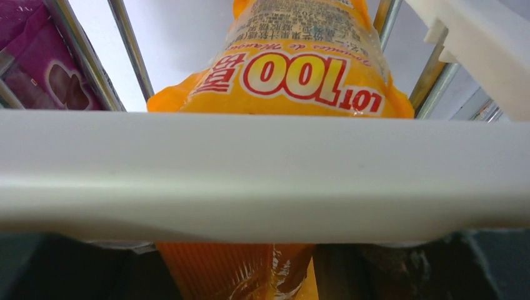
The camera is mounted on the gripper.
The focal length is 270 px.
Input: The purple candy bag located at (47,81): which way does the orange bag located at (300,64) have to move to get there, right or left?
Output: left
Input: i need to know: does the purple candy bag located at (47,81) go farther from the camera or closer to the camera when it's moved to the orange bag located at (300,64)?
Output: closer
